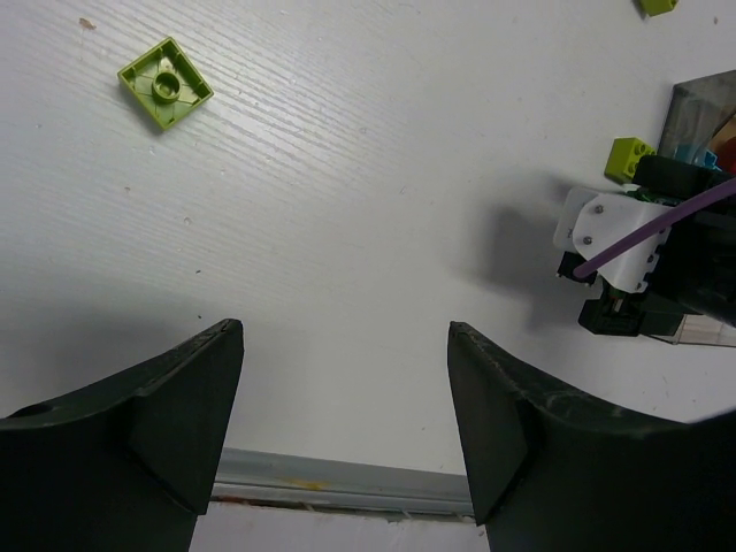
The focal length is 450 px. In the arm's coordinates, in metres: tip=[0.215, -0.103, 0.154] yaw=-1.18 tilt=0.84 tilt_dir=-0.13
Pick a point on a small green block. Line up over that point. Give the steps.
Small green block: at (162, 79)
Spot straight below the gripper: (238, 269)
Gap right in the picture ≈ -0.036 m
Gap up in the picture ≈ 0.101 m
Picture right, in the arm's axes = (cos(yaw), sin(yaw)) = (cos(-1.18), sin(-1.18)) = (0.381, -0.925)
Picture up, in the arm's axes = (-sin(yaw), cos(yaw)) = (0.925, 0.381)
Move = gap right × picture right + gap up × picture up = -0.036 × (0.381, -0.925) + 0.101 × (0.925, 0.381) = (0.080, 0.072) m
Goal = tip + move = (0.215, -0.103) + (0.080, 0.072) = (0.295, -0.031) m
Distance to move = √(0.080² + 0.072²) = 0.108 m
Already lined up (within 0.02 m)? 0.108 ≥ 0.02, so no
